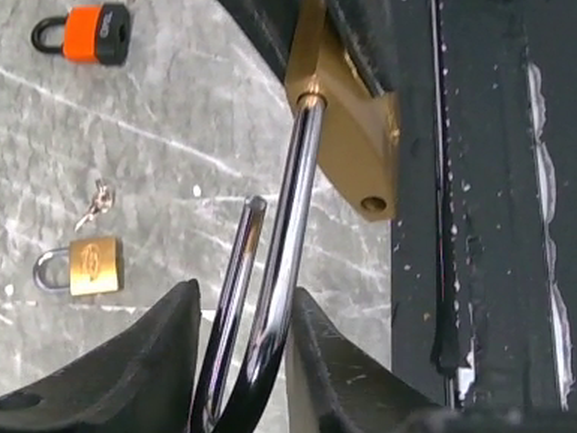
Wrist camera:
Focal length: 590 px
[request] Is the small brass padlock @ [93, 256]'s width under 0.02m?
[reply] no
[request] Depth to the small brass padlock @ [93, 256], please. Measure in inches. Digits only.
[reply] 15.2
